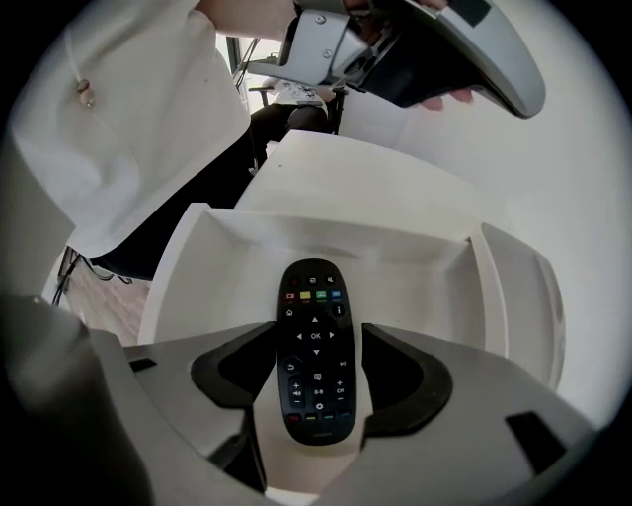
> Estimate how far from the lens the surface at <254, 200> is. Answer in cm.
17.2
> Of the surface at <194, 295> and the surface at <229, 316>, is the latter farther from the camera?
yep
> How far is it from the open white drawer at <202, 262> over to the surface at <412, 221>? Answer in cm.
23.0
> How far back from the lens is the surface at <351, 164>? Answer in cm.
21.3
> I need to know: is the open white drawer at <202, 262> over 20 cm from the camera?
nope
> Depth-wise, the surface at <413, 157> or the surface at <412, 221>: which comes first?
surface at <412, 221>
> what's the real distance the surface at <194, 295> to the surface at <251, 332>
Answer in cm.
5.7
